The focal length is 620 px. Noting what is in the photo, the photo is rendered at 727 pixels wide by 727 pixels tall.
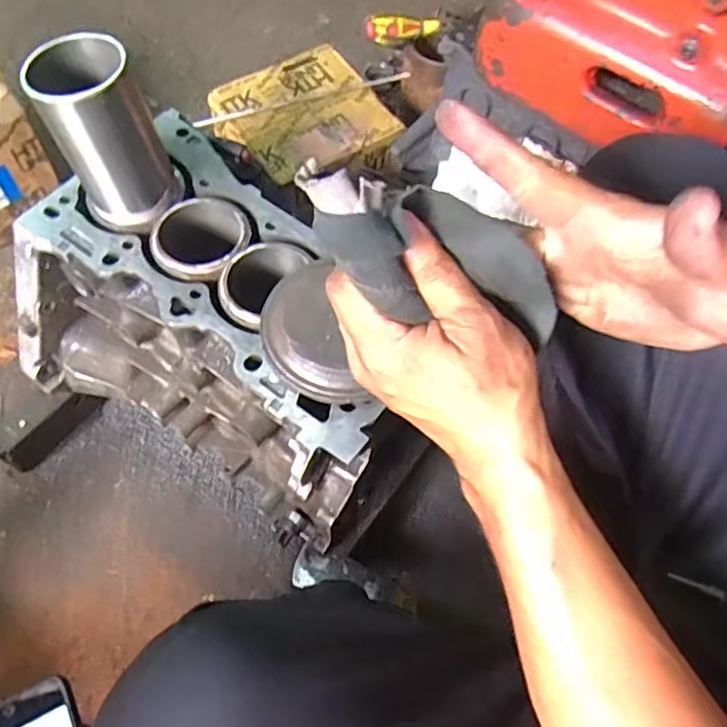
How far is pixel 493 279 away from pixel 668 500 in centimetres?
19.9

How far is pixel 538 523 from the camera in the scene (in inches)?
11.01

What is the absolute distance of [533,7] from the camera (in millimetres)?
584

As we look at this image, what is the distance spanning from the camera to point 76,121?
18.40 inches

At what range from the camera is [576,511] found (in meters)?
0.28

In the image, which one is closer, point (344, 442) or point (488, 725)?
point (488, 725)

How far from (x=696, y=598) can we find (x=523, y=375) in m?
0.18

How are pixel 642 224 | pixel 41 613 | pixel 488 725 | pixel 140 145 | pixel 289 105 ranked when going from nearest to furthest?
pixel 642 224 < pixel 488 725 < pixel 140 145 < pixel 41 613 < pixel 289 105

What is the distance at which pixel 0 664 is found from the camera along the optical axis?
62.1 centimetres

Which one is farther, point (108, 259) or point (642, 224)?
point (108, 259)

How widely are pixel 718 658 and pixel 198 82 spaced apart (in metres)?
1.04

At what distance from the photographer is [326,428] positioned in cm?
47.3

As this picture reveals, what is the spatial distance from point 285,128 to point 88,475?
0.48 metres

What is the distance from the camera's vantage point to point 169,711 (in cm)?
25.0

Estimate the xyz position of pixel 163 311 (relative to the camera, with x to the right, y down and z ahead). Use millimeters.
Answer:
(-168, -44, 519)

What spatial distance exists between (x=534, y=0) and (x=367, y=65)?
0.56m

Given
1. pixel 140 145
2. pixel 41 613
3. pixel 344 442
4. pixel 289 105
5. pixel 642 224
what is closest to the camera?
pixel 642 224

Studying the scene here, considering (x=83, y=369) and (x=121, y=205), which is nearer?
(x=121, y=205)

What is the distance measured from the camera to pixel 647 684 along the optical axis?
262 mm

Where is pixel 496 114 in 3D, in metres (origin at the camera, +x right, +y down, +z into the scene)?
(0.155, -0.291, 0.725)

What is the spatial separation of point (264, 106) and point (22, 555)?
59.5cm

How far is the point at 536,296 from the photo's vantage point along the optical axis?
0.28 metres

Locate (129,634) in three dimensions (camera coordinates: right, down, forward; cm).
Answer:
(-24.6, 28.5, 65.2)
